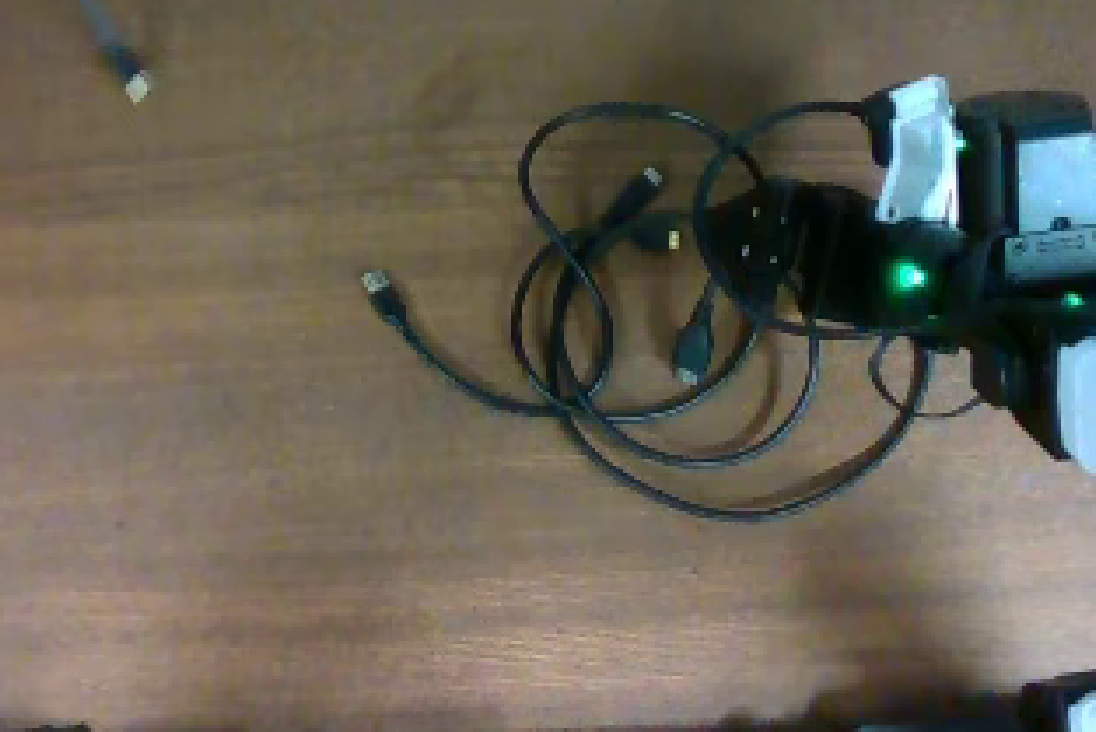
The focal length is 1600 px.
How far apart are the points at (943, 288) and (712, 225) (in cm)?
14.4
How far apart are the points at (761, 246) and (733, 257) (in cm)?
3.6
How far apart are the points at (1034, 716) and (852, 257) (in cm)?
22.9
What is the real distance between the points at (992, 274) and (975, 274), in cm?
1.0
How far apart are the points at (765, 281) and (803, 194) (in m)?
0.049
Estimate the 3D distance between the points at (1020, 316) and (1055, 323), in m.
0.027
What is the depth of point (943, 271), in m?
0.779
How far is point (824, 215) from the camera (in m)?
0.808
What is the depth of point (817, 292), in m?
0.801
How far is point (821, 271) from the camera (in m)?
0.802
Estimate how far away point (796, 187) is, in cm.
81.0
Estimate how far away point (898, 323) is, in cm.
80.2
